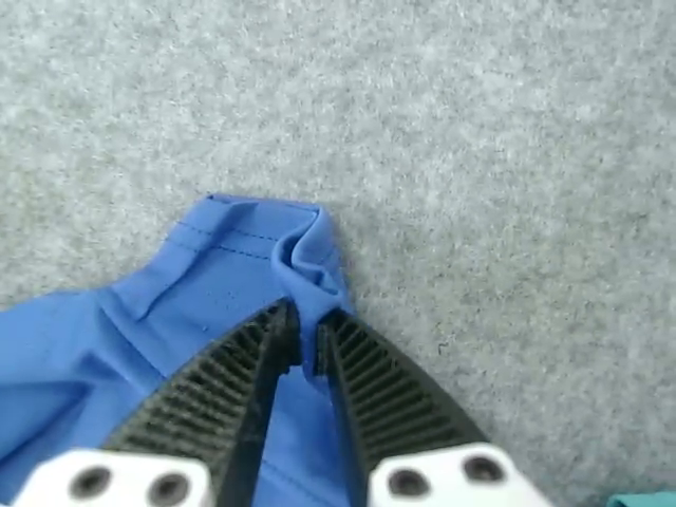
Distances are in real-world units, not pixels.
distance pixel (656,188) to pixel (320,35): 0.120 metres
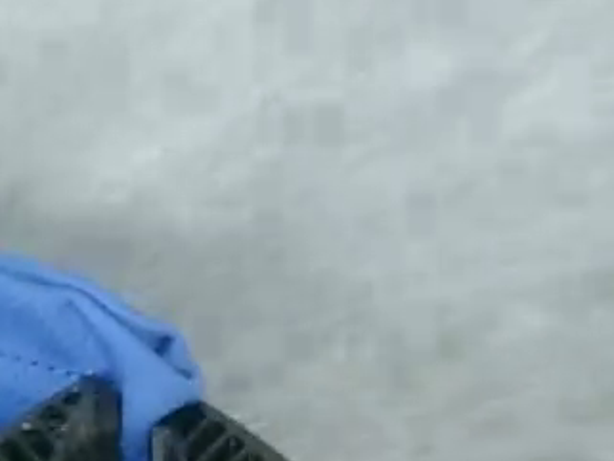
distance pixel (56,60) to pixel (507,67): 0.084 metres
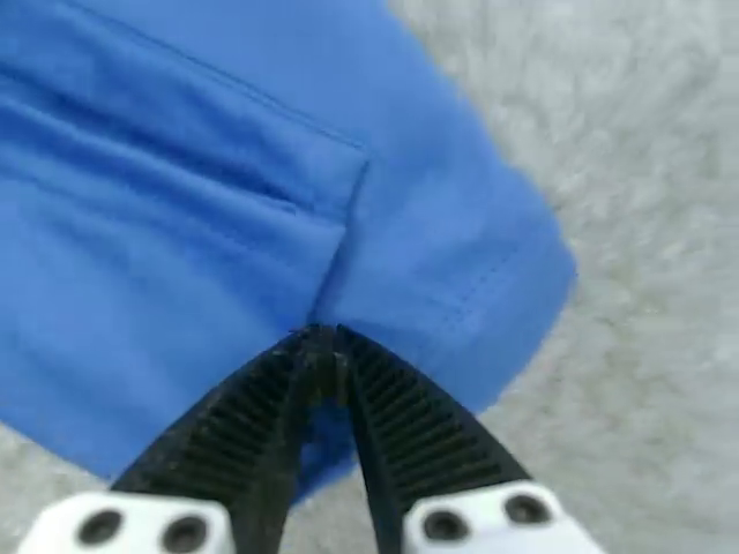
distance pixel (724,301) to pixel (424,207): 0.100 metres
